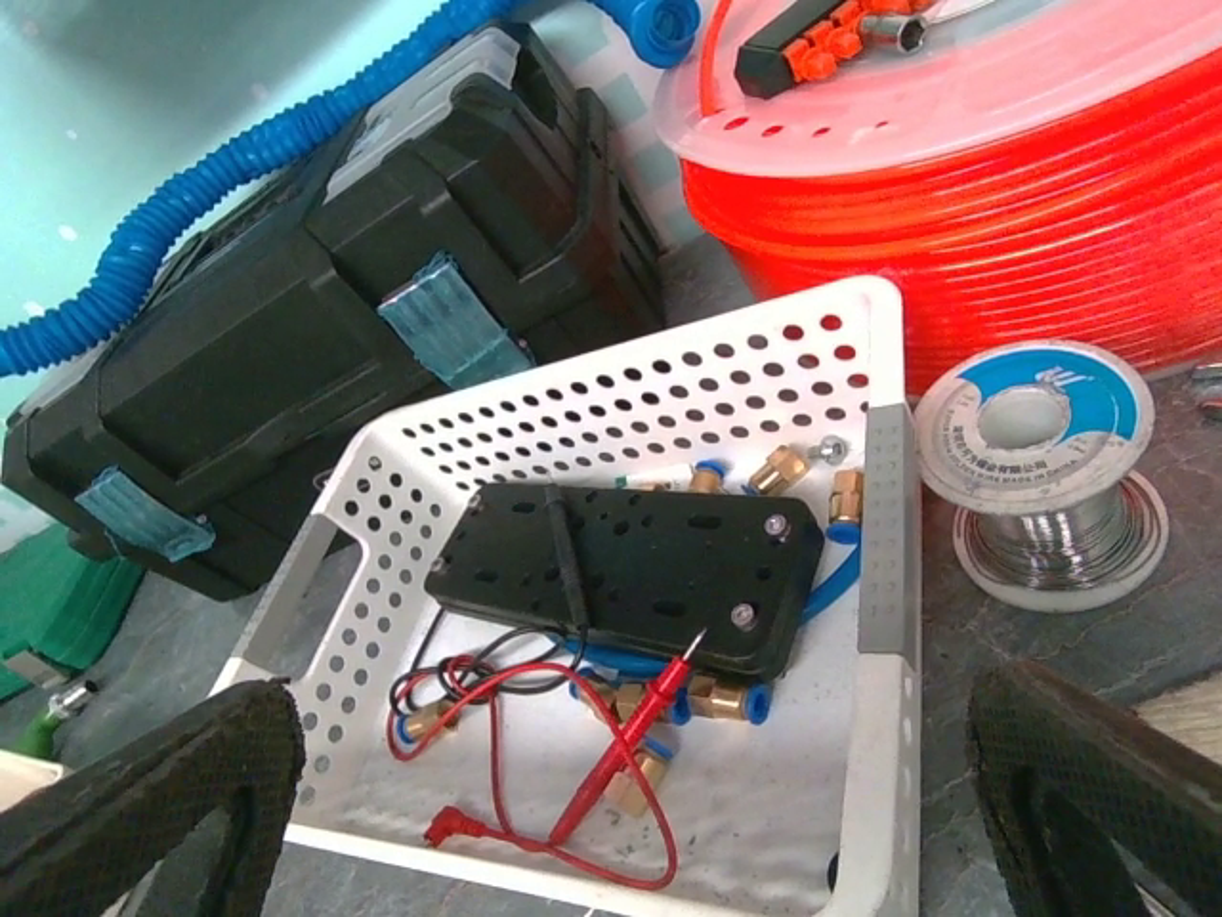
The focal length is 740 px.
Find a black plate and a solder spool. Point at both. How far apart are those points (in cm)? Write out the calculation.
Black plate: pixel (631, 564), depth ≈ 31.3 cm
Solder spool: pixel (1041, 459), depth ≈ 20.8 cm
Offset in the image plane ≈ 12.1 cm
Depth offset = 31.3 - 20.8 = 10.5 cm
Straight-line distance = √(offset in the image plane² + depth offset²) = √(12.1² + 10.5²) = 16.0 cm
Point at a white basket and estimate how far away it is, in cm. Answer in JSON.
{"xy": [879, 554], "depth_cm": 19.3}
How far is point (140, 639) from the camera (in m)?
0.598
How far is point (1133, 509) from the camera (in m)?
0.238
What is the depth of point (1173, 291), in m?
0.244
